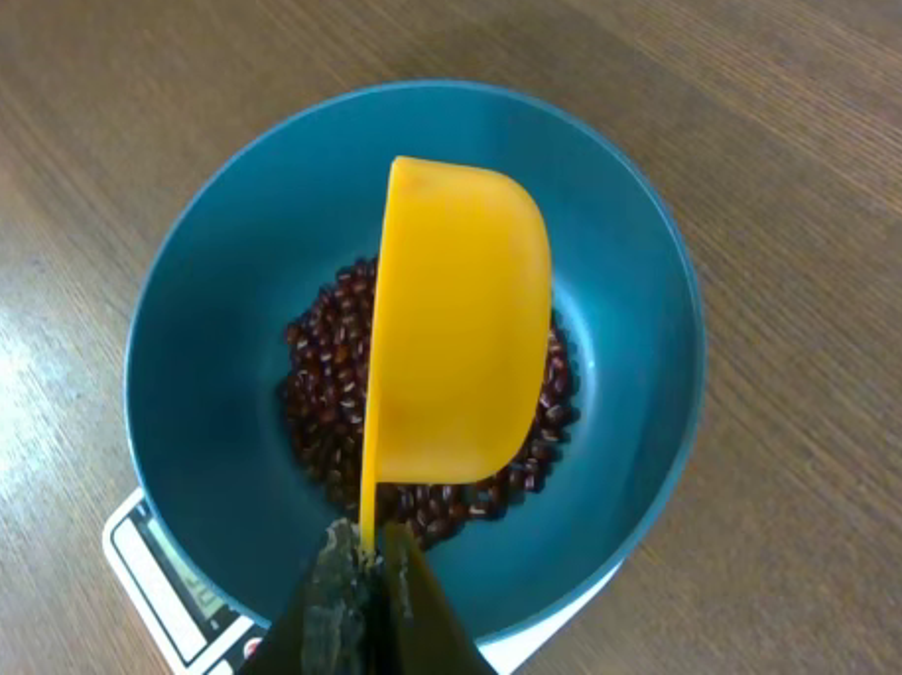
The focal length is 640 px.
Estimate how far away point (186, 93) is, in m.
0.37
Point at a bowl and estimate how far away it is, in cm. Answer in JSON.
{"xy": [278, 221], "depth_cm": 23.9}
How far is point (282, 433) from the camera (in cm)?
23.9
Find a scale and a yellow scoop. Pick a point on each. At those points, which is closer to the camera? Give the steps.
Scale: at (205, 634), depth ≈ 25.5 cm
Yellow scoop: at (463, 302), depth ≈ 10.3 cm
Depths: 10.3 < 25.5
Closer to the camera: yellow scoop
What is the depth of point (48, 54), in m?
0.41
